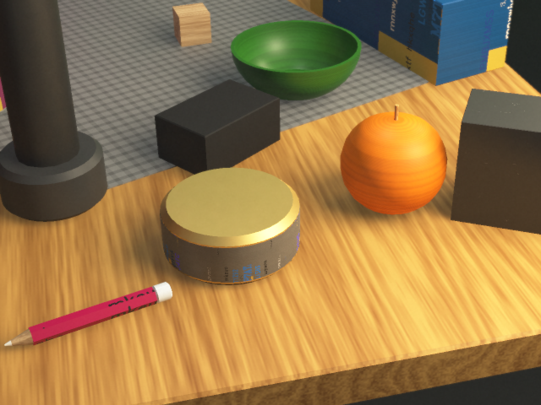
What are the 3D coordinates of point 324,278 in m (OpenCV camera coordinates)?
(0.032, 0.045, 0.536)

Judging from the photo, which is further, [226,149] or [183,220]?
[226,149]

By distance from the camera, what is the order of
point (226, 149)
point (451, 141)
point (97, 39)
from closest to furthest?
point (226, 149)
point (451, 141)
point (97, 39)

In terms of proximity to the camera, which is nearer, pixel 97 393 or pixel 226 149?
pixel 97 393

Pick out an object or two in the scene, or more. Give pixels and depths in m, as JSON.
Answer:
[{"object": "can", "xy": [230, 225], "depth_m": 0.523}, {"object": "bowl", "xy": [296, 55], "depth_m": 0.776}]

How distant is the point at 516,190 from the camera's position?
1.832 ft

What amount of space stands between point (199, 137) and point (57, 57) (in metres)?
0.11

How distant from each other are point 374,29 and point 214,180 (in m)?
0.31

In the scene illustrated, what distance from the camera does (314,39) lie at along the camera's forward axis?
77.4 centimetres

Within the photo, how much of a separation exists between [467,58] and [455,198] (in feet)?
0.72

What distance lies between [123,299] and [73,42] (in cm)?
40.3

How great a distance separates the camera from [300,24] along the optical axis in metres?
0.77

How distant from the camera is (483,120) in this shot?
547 mm

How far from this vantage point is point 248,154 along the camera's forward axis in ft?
2.14

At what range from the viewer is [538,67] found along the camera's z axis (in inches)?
94.85

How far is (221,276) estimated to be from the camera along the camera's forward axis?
52.5 centimetres

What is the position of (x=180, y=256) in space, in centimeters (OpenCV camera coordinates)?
(-5.3, 3.2, 53.0)

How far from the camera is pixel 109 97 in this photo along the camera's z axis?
743mm
